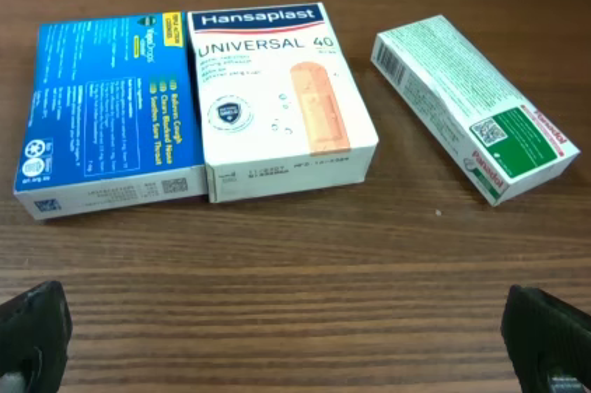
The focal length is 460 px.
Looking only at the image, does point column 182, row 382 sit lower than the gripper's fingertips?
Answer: Yes.
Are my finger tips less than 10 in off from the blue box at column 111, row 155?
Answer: Yes.
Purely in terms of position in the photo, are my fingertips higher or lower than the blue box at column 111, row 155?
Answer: The fingertips are lower in the photo.
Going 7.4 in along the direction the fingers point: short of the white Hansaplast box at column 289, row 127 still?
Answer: No.
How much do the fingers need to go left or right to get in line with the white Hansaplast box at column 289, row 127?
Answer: That's 0.2 in to the left.
